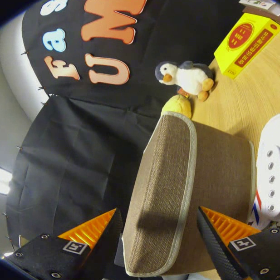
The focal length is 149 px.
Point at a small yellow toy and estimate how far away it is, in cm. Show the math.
Position in the image: (177, 105)
Edges: (165, 103), (191, 107)
Size in pixels = √((191 - 165)² + (107 - 103)²) = 26 px
True size ≈ 10.6 cm
Distance = focal length × true size / size in pixels = 149 × 10.6 / 26 = 60.7 cm
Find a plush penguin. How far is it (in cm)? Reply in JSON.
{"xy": [186, 77], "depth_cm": 44.5}
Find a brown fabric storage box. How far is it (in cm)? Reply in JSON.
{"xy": [221, 171], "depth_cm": 17.9}
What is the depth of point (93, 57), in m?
0.658
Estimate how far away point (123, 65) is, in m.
0.718
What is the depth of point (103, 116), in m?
1.183
